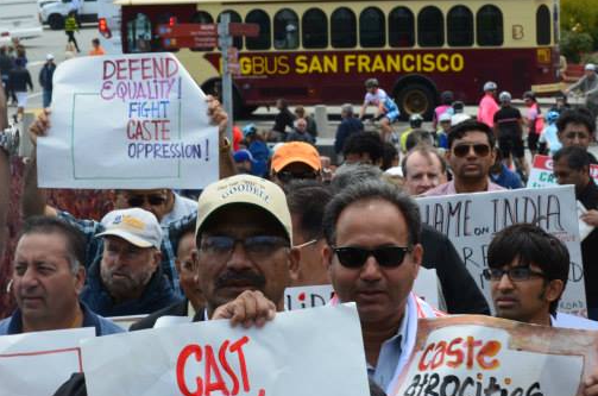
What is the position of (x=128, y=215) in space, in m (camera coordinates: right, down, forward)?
(-0.62, 0.06, 6.23)

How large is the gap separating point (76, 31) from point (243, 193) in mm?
58127

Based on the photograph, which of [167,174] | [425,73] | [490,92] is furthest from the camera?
[425,73]

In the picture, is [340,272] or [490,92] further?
[490,92]

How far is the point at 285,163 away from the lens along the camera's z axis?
342 inches

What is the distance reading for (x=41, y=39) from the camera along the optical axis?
63.3 meters

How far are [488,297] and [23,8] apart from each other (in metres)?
50.6

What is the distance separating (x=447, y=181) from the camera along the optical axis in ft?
32.2

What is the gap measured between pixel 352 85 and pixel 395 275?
35537 mm

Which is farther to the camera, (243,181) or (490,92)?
(490,92)

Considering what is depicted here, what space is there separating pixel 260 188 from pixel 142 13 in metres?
36.4

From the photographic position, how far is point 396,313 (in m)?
4.33

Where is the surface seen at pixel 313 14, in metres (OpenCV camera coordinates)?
(0.33, -4.23, 39.75)

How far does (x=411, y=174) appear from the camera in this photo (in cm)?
892

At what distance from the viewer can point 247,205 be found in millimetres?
3836

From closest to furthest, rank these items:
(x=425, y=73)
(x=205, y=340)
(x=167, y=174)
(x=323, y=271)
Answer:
1. (x=205, y=340)
2. (x=323, y=271)
3. (x=167, y=174)
4. (x=425, y=73)

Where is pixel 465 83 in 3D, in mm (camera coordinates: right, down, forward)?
(3792, -2598, 39198)

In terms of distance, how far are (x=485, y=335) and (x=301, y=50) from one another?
3558 cm

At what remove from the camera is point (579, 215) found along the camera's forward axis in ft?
29.8

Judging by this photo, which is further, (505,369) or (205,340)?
(505,369)

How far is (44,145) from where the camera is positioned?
858 centimetres

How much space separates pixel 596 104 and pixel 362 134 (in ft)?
87.5

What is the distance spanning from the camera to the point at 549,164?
450 inches
